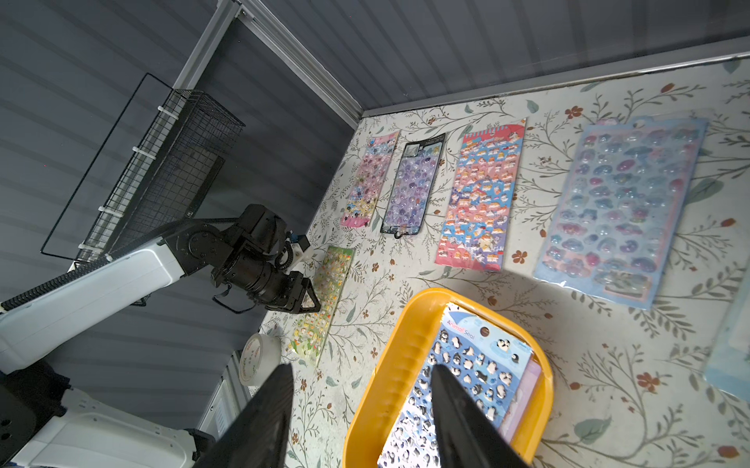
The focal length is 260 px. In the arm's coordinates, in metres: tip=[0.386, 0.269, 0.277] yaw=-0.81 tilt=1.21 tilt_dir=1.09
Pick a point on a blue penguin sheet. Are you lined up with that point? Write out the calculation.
Blue penguin sheet: at (475, 365)
Where the gripper would land if it went straight down: (533, 412)
Error right in the image ~ -0.046 m
Error up in the image ~ 0.043 m
Image right, in the arm's axes = (cos(yaw), sin(yaw)) = (cos(-0.81), sin(-0.81)) = (0.689, -0.724)
Image up, in the arm's axes = (-sin(yaw), cos(yaw)) = (0.724, 0.689)
Move = error right * image right + error up * image up = -0.046 * (0.689, -0.724) + 0.043 * (0.724, 0.689) = (-0.001, 0.063) m
Goal = tip + move = (0.386, 0.269) + (-0.001, 0.063) = (0.385, 0.332) m
Length of the move = sqrt((-0.001)**2 + 0.063**2) = 0.063 m
Lined up (within 0.02 m)? 0.063 >= 0.02, so no
